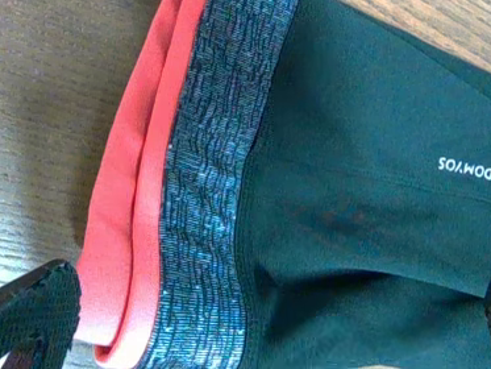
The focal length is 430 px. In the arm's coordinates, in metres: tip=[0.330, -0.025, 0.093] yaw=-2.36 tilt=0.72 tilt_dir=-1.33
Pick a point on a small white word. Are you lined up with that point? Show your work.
Small white word: pixel (450, 165)
Spot straight below the gripper: (193, 245)
Error right in the image ≈ 0.153 m
Error up in the image ≈ 0.036 m
Image right, in the arm's axes = (cos(yaw), sin(yaw)) = (cos(-2.36), sin(-2.36)) = (-0.710, -0.704)
Image up, in the arm's axes = (-sin(yaw), cos(yaw)) = (0.704, -0.710)
Move = error right · image right + error up · image up = 0.153 · (-0.710, -0.704) + 0.036 · (0.704, -0.710) = (-0.083, -0.133) m
New position = tip + move = (0.330, -0.025) + (-0.083, -0.133) = (0.247, -0.158) m
Distance to move = √((-0.083)² + (-0.133)²) = 0.157 m
Lined up (within 0.02 m)? 0.157 ≥ 0.02, so no
